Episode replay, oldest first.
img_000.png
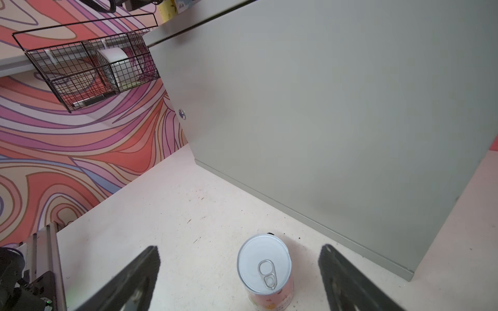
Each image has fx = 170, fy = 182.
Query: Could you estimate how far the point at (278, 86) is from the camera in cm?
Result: 22.0
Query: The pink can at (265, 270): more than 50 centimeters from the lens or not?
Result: no
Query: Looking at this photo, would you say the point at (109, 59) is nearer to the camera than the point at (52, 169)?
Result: yes
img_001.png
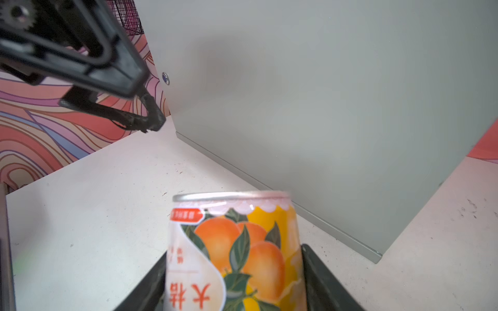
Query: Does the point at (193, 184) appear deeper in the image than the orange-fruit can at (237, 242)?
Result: yes
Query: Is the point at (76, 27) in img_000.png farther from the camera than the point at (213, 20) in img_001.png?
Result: yes
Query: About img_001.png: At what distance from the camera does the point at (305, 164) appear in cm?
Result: 24.9
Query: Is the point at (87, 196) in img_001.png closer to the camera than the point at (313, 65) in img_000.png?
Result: no
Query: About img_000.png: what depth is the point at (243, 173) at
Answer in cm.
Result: 40.6
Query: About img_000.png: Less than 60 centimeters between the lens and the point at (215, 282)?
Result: yes
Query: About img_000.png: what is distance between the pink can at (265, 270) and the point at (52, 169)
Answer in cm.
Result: 63.8
